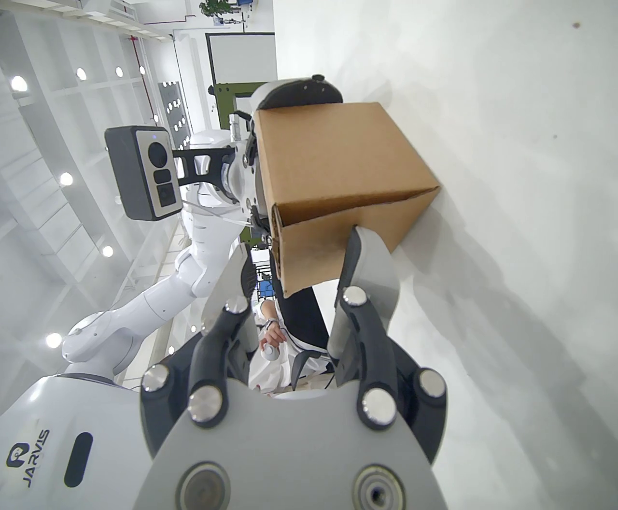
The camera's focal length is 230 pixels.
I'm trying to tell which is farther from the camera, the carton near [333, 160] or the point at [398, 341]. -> point at [398, 341]
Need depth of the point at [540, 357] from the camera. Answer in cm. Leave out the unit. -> 6.8
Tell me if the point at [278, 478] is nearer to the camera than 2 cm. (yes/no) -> no
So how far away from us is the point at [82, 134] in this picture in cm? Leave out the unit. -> 401.4
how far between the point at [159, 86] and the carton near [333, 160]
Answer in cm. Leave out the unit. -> 750.1
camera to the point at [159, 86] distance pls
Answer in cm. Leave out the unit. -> 544.8
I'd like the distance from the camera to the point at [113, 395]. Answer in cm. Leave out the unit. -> 36.8
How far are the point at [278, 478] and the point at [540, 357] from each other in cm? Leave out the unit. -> 8.7
